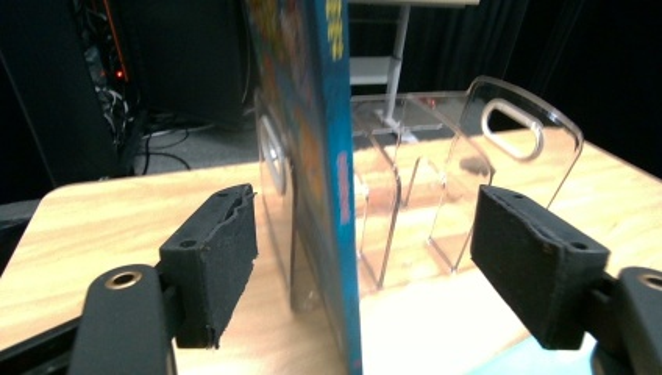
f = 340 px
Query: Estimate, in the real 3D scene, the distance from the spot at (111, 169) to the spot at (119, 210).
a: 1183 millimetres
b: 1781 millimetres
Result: a
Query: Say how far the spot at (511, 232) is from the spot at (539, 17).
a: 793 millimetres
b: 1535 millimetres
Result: b
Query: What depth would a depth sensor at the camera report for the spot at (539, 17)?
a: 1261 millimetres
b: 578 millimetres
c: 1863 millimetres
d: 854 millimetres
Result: a
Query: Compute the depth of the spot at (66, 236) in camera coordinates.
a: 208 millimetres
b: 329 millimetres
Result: b
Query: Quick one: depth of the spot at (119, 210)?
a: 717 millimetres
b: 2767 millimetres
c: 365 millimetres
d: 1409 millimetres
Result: c
